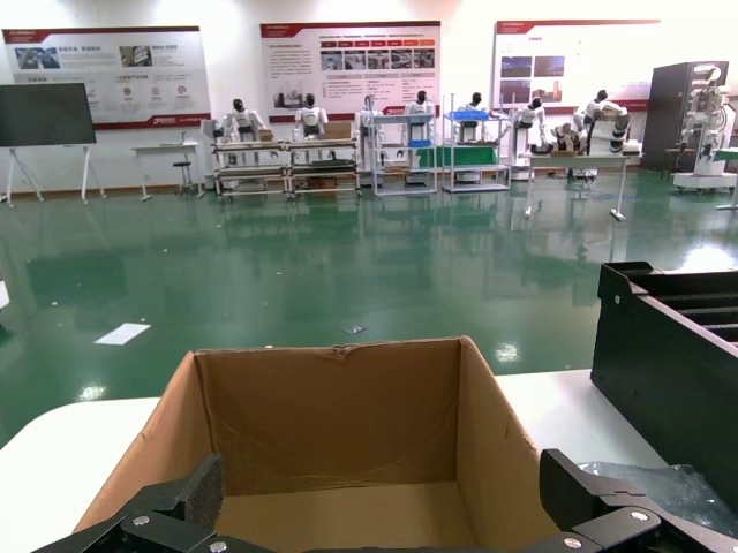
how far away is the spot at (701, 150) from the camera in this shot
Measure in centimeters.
The distance from the camera to the spot at (701, 150) comes out to 529 centimetres.
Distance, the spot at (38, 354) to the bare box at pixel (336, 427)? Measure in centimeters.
The distance of the spot at (38, 354) from the bare box at pixel (336, 427) is about 272 centimetres.
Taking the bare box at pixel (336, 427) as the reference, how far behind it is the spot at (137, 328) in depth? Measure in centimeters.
The depth gap between the bare box at pixel (336, 427) and the farther spot at (137, 328) is 226 centimetres.
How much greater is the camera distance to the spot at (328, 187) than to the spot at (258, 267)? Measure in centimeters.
The extra depth of the spot at (328, 187) over the spot at (258, 267) is 293 centimetres.
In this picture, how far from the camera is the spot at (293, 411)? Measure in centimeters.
The camera sees the spot at (293, 411) at a depth of 41 centimetres.
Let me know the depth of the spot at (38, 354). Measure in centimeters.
The distance from the camera to the spot at (38, 354) is 246 centimetres.
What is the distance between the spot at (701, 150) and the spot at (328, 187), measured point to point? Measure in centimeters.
Going straight from the spot at (701, 150) to the spot at (328, 187) covers 469 centimetres.
